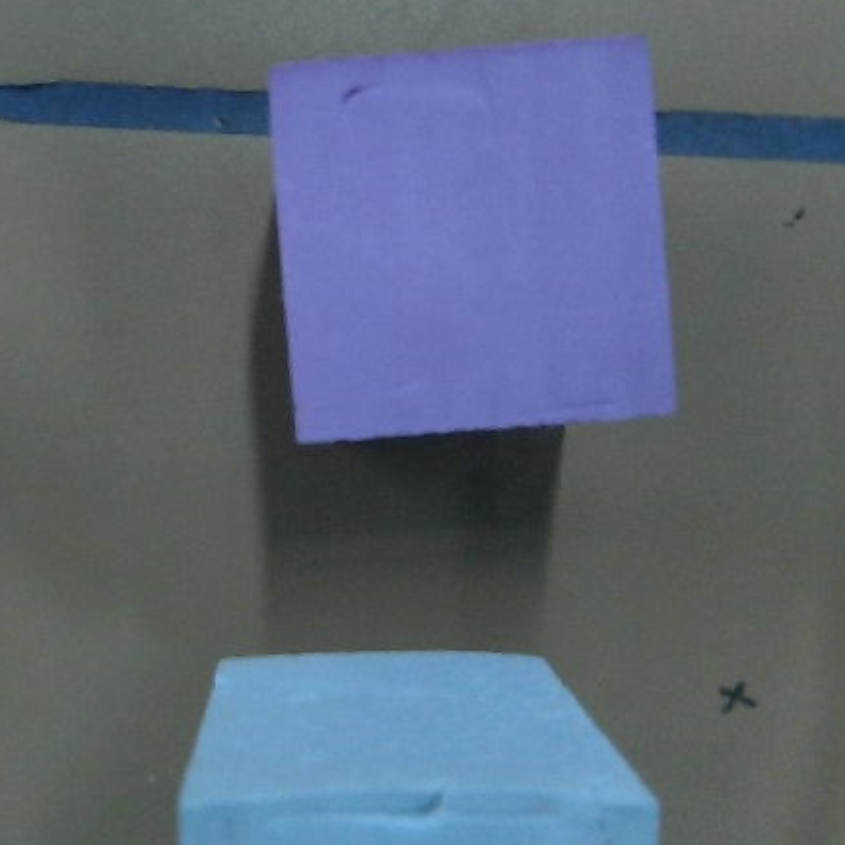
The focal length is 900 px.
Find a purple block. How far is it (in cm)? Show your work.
Location: (469, 195)
Endpoints: (457, 51), (486, 429)
Size in the image = sqrt((486 - 457)^2 + (429 - 51)^2) = 379 px
True size ≈ 5.9 cm
Depth = focal length * true size / size in the image = 900 * 5.9 / 379 = 14.0 cm
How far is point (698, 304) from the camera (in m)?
0.199
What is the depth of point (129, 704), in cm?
20.0
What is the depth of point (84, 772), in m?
0.200
